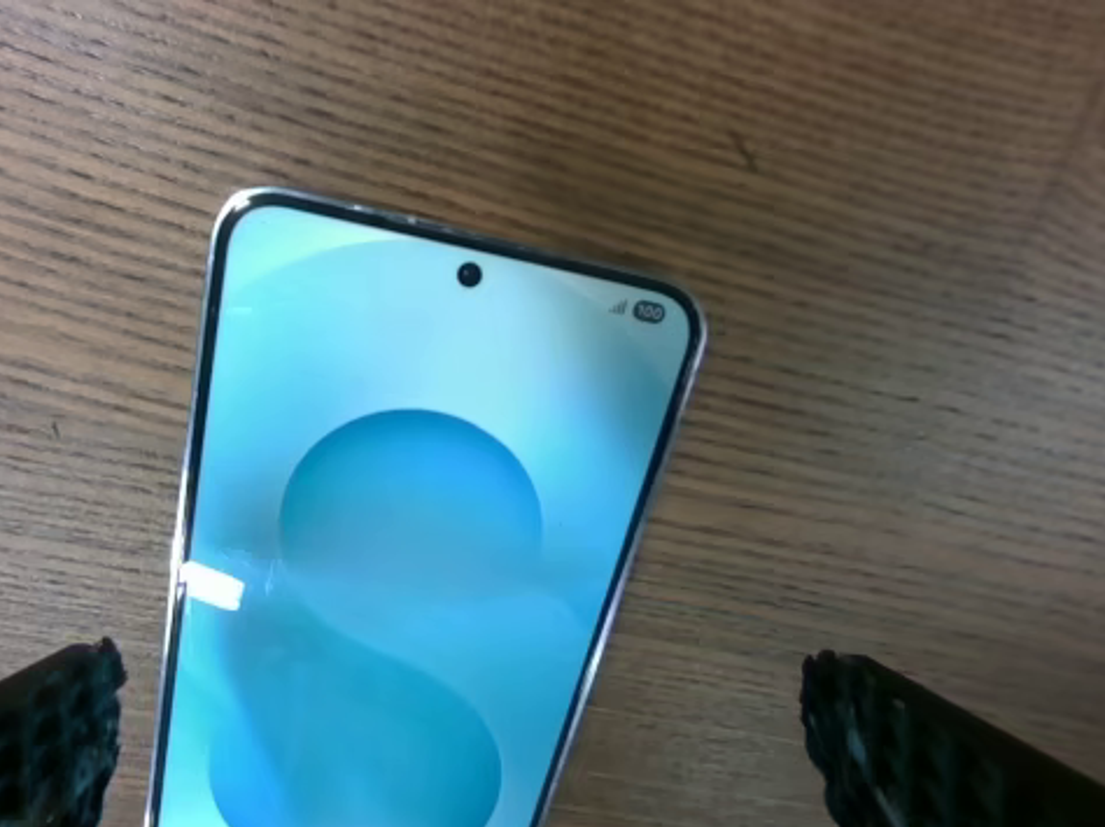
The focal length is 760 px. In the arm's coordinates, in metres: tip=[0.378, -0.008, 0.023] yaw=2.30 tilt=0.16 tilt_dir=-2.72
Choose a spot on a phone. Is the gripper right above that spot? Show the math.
Phone: at (446, 371)
Where the gripper would land: (463, 582)
Offset right in the image ≈ -0.003 m
Offset up in the image ≈ 0.035 m
Image right, in the arm's axes = (cos(yaw), sin(yaw)) = (cos(2.30), sin(2.30)) = (-0.666, 0.746)
Image up, in the arm's axes = (-sin(yaw), cos(yaw)) = (-0.746, -0.666)
Move = offset right × image right + offset up × image up = -0.003 × (-0.666, 0.746) + 0.035 × (-0.746, -0.666) = (-0.024, -0.026) m
Goal = tip + move = (0.378, -0.008) + (-0.024, -0.026) = (0.354, -0.034) m
Distance to move = √((-0.024)² + (-0.026)²) = 0.035 m
Lined up (within 0.02 m)? 0.035 ≥ 0.02, so no
